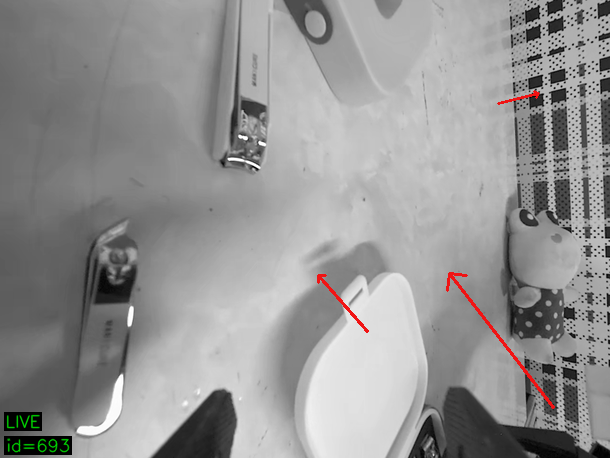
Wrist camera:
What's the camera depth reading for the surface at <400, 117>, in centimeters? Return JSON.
{"estimate_cm": 23.4}
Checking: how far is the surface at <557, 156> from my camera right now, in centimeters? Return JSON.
{"estimate_cm": 52.3}
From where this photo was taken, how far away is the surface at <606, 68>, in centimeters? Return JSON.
{"estimate_cm": 46.2}
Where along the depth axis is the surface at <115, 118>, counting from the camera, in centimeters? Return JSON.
{"estimate_cm": 10.9}
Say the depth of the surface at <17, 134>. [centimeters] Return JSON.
{"estimate_cm": 9.4}
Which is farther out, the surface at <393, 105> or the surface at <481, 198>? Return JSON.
{"estimate": "surface at <481, 198>"}
